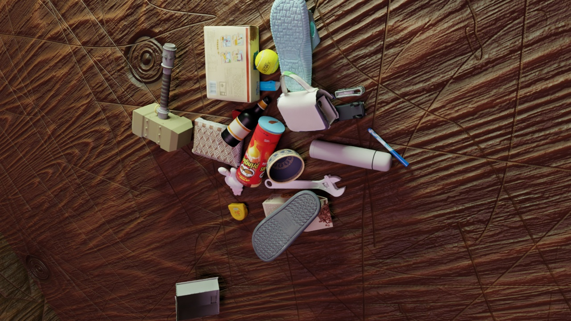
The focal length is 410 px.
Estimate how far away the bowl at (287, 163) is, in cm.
121.6
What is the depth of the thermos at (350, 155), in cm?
112.2
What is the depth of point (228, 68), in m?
1.142
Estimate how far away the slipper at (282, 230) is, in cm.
121.6
